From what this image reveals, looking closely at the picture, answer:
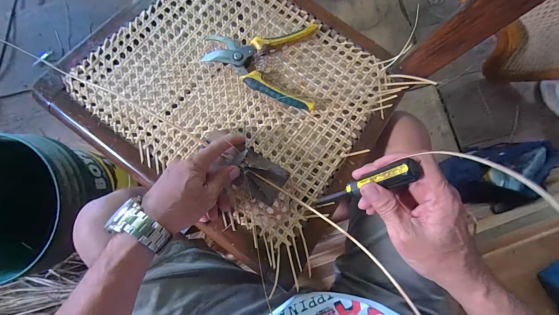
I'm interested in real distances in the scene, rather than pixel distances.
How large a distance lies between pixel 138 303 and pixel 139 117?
0.272 m

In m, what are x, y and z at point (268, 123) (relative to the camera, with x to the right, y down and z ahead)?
(-0.018, -0.053, 0.390)

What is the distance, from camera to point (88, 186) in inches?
21.70

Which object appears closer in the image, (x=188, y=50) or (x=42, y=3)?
(x=188, y=50)

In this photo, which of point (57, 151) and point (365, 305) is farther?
point (57, 151)

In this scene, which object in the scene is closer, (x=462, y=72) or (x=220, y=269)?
(x=220, y=269)

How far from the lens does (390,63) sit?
0.406 metres

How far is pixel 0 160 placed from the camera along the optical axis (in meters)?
0.542

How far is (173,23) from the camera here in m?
0.402

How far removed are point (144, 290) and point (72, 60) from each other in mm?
362

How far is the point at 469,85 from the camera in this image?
87.9 cm

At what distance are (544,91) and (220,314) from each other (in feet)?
4.012

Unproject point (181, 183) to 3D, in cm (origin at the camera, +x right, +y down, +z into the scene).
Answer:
(-11.0, 2.9, 27.6)

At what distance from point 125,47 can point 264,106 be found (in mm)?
237

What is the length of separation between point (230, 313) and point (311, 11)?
0.508 metres

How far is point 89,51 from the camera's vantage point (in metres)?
0.382

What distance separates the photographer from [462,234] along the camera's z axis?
22.6 cm

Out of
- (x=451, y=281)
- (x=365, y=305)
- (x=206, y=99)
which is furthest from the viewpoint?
(x=206, y=99)

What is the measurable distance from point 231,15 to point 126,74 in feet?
0.629

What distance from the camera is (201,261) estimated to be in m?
0.425

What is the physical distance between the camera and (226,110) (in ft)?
1.274

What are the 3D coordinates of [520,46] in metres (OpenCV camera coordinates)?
(0.700, -0.322, 0.722)

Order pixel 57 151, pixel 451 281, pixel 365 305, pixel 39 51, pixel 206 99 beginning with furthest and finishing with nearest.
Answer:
1. pixel 39 51
2. pixel 57 151
3. pixel 206 99
4. pixel 365 305
5. pixel 451 281
